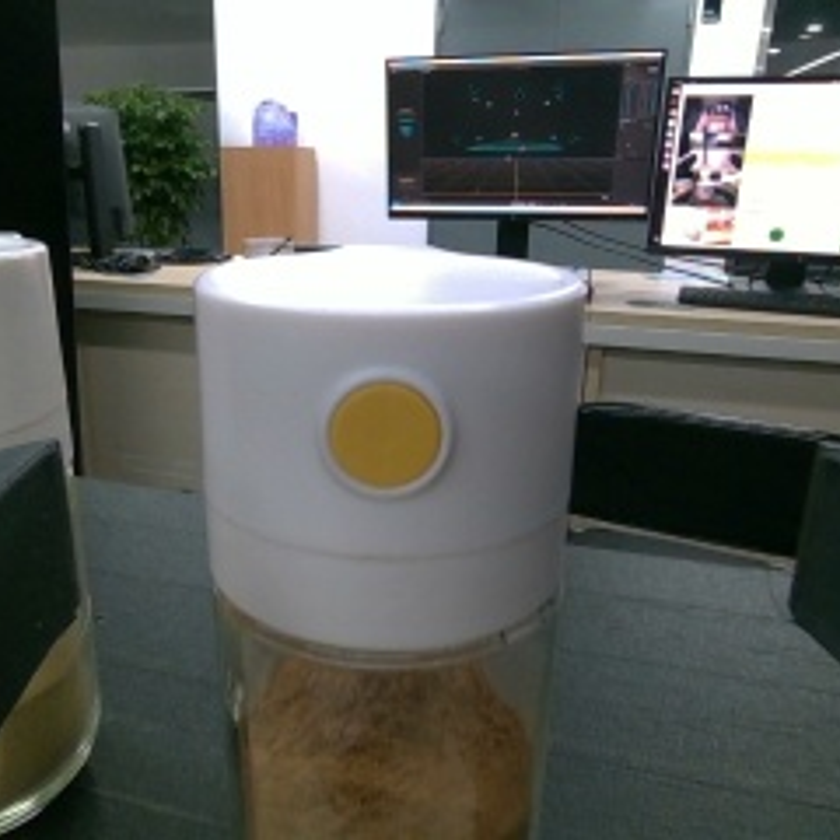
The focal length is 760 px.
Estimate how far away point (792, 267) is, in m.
1.594
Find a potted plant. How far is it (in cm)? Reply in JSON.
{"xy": [169, 166], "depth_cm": 425.3}
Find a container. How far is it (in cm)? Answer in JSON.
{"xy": [393, 355], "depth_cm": 9.0}
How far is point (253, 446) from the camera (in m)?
0.100
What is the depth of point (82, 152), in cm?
194.5
